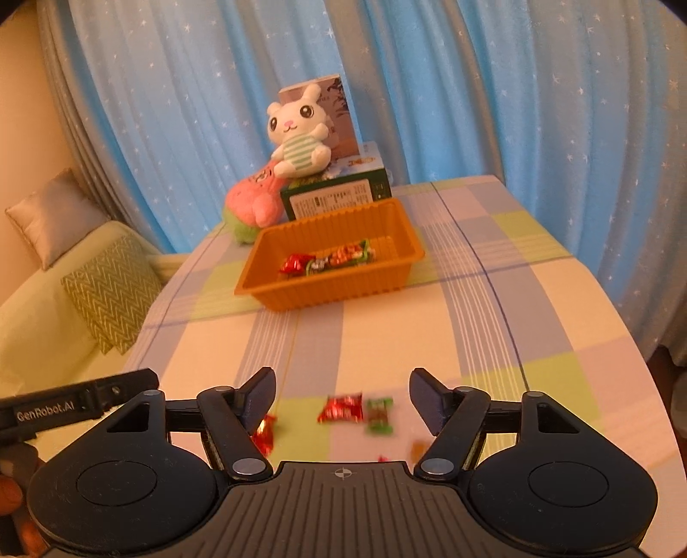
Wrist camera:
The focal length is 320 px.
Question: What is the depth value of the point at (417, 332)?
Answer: About 40.2 cm

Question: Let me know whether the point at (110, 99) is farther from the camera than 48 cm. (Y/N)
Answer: Y

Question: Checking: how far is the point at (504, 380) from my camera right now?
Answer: About 31.3 cm

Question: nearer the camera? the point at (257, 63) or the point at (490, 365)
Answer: The point at (490, 365)

